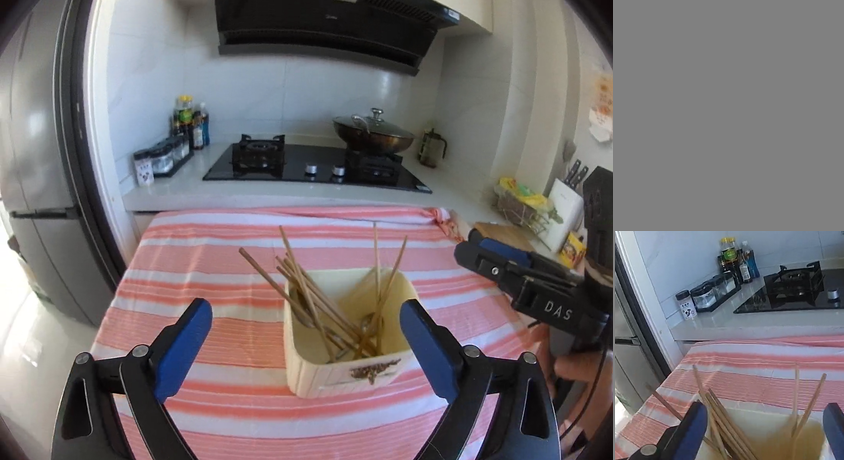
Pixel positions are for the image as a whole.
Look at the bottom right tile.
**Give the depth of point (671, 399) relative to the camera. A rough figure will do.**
around 56 cm

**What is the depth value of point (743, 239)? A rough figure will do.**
around 110 cm

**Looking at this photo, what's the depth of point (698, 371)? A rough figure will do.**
around 63 cm

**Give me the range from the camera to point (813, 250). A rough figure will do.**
around 95 cm

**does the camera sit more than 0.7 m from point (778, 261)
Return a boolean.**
true

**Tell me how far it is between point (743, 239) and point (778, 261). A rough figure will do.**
around 22 cm

